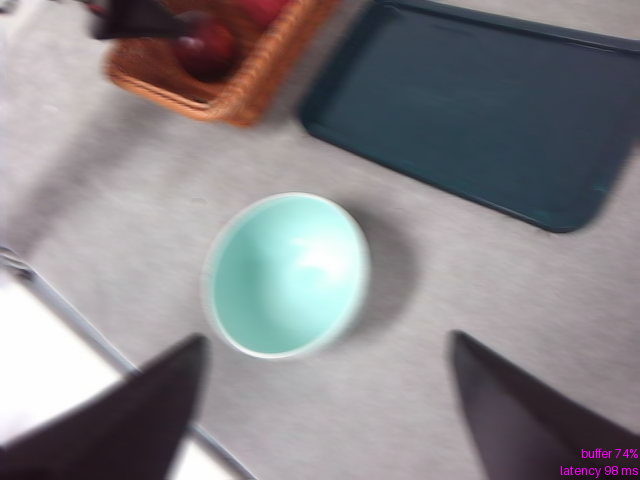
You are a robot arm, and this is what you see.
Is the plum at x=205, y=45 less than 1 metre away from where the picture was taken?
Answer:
Yes.
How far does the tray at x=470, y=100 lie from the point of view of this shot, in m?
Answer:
0.372 metres.
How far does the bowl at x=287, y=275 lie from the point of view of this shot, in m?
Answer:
0.368 metres.
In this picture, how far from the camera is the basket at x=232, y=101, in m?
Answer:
0.382 metres.
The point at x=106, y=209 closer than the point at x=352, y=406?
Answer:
No.
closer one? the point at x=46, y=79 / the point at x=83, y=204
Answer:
The point at x=83, y=204.
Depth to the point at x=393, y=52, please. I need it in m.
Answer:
0.418 metres.
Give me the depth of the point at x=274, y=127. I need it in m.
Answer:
0.437 metres.
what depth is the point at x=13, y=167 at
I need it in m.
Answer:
0.554 metres.
